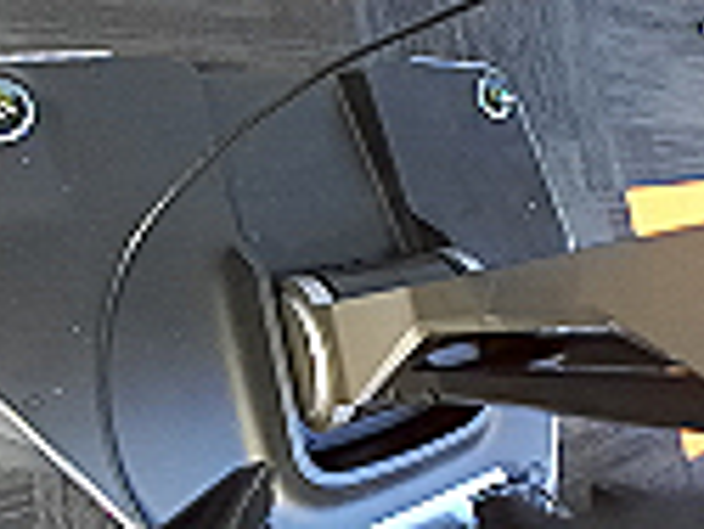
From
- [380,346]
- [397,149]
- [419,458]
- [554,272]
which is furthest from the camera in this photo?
[397,149]

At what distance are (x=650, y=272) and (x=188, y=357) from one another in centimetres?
33.5

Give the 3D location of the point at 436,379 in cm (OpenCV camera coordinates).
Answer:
(5.2, 7.2, 31.5)

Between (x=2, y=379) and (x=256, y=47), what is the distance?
0.651 meters

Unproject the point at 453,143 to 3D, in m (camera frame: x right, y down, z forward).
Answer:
(0.121, -0.146, 0.619)

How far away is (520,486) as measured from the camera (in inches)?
20.47

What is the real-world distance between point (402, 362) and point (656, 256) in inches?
6.92

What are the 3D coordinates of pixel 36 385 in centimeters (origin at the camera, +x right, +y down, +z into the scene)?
(-22.9, 8.8, 35.3)

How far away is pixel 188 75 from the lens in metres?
0.486

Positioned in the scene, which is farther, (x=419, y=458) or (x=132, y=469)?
(x=419, y=458)

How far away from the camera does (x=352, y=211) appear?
55.7cm

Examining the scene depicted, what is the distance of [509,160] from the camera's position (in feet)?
2.152

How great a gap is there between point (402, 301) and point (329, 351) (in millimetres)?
84

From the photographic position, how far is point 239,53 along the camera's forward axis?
806mm

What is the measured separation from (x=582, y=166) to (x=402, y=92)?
2.302ft

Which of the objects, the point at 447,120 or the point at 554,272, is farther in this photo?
the point at 447,120

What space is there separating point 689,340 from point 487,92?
0.539 metres

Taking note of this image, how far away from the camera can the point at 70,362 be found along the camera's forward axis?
36.7 centimetres

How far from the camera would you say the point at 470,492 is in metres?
0.488

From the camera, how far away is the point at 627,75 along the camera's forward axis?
4.199 ft

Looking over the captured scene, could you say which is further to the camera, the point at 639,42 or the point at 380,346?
the point at 639,42

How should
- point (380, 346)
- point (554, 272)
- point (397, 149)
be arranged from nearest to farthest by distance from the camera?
point (554, 272) → point (380, 346) → point (397, 149)

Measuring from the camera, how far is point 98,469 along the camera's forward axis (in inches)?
14.03
